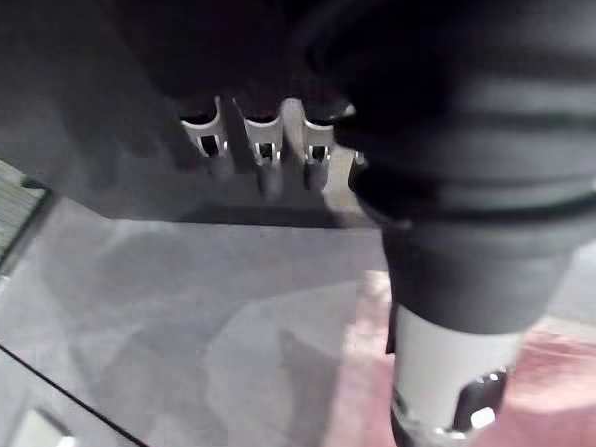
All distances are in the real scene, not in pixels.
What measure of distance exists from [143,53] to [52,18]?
0.078 meters

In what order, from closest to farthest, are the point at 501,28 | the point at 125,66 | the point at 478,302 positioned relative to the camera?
the point at 501,28 → the point at 478,302 → the point at 125,66

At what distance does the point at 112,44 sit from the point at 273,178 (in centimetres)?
8.8

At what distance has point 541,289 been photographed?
62 millimetres

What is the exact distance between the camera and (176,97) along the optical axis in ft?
0.348

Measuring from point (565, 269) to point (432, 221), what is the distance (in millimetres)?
29

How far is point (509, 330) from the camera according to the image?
68mm

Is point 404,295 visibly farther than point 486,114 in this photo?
Yes

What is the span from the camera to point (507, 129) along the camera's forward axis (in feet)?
0.154

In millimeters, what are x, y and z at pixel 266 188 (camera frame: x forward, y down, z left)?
(160, -18, 16)

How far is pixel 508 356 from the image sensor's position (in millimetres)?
74

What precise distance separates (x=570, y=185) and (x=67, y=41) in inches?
7.27

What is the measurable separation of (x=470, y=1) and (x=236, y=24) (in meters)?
0.054

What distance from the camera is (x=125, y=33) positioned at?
0.264 feet

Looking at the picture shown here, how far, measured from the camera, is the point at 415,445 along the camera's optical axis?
0.099m

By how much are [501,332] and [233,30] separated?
0.097 metres

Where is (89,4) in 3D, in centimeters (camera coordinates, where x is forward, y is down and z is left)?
(11.7, -8.3, 7.9)

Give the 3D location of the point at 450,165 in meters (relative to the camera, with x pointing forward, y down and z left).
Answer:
(0.053, -0.010, -0.027)

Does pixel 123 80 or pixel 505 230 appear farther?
pixel 123 80

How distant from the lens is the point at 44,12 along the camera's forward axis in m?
0.123

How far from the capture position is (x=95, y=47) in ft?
0.445

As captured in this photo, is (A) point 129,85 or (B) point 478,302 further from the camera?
(A) point 129,85

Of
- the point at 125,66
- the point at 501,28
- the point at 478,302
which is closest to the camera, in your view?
the point at 501,28
